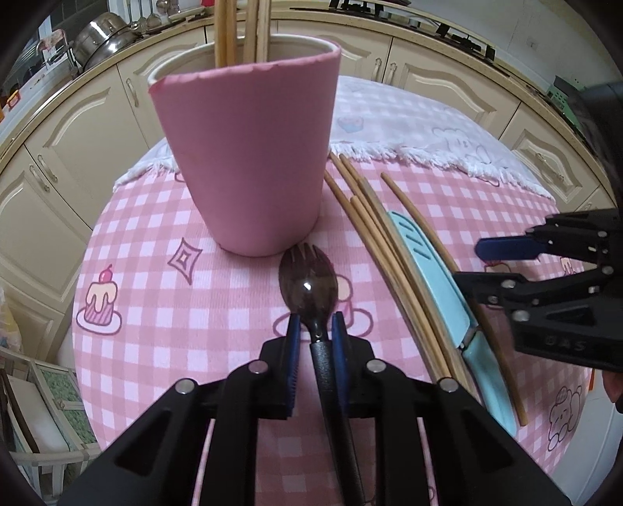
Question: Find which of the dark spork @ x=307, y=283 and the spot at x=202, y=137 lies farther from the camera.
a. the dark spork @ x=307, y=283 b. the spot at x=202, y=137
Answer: a

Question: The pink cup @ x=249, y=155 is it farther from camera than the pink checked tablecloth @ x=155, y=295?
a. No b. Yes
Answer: a

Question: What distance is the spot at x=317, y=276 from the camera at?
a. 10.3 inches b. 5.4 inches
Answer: b

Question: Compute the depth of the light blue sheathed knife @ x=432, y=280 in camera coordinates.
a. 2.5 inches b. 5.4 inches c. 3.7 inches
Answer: b

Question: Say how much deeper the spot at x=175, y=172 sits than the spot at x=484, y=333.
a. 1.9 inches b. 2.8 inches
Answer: a

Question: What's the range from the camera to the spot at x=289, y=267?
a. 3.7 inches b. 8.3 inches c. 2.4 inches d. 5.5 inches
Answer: d

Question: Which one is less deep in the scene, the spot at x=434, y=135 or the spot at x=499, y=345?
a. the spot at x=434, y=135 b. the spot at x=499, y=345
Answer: b

